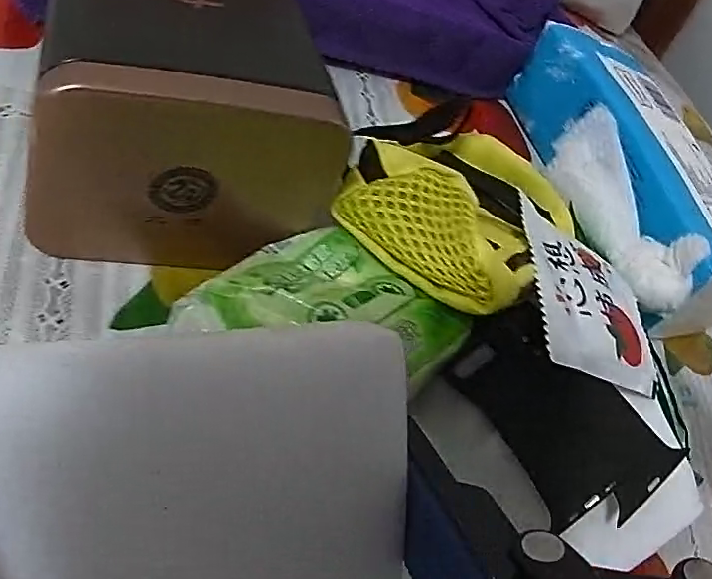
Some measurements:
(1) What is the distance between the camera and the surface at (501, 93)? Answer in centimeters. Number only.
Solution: 32.5
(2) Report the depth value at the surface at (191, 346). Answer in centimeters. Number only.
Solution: 9.6
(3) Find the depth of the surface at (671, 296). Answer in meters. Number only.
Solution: 0.228
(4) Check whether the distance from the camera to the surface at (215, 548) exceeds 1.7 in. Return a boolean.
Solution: true
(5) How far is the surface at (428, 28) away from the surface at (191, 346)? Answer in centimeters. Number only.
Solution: 23.1
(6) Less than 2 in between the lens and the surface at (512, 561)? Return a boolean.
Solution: false
